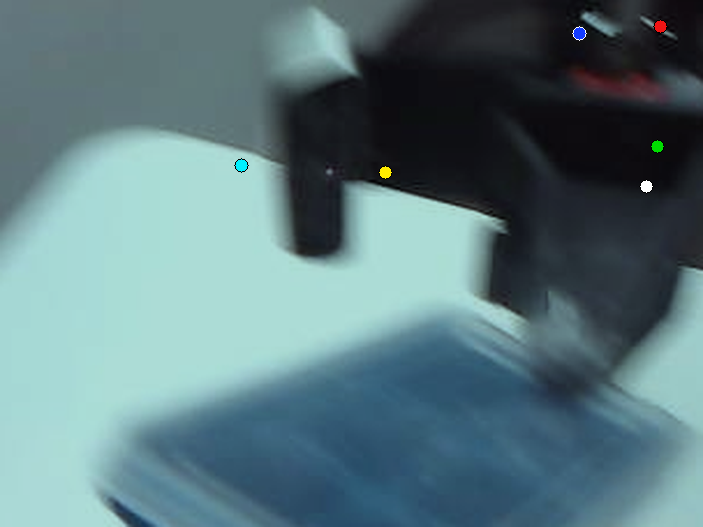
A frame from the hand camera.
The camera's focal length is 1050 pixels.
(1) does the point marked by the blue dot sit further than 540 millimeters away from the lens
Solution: nope
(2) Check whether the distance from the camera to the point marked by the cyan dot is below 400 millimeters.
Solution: nope
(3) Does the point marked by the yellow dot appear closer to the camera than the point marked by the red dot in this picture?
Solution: nope
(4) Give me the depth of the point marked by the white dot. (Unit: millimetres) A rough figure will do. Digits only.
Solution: 256
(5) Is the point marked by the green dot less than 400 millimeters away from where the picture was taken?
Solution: yep
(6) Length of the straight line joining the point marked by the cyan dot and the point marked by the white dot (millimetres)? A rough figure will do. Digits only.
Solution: 426
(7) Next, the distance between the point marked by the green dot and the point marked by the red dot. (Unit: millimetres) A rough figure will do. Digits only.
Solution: 30
